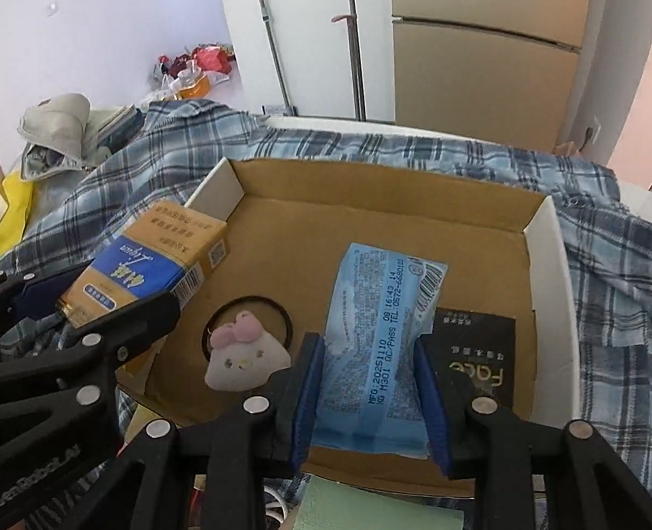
Work out how far the spot at pixel 148,45 is from the spot at pixel 520,184.
[A] 22494 mm [B] 3043 mm [C] 5928 mm [D] 11547 mm

[B] 3043 mm

Work out how far the spot at pixel 282,14 is from the spot at pixel 135,162.
[A] 1374 mm [B] 2841 mm

[A] 1374 mm

Work out how far the spot at pixel 642,180 is from the spot at pixel 499,423.
[A] 1339 mm [B] 668 mm

[A] 1339 mm

Depth to the spot at pixel 282,14, please.
[A] 2551 mm [B] 263 mm [C] 561 mm [D] 1197 mm

[D] 1197 mm

What distance separates the spot at pixel 135,162 from the camera?
[A] 1049 mm [B] 1974 mm [C] 557 mm [D] 296 mm

[D] 296 mm

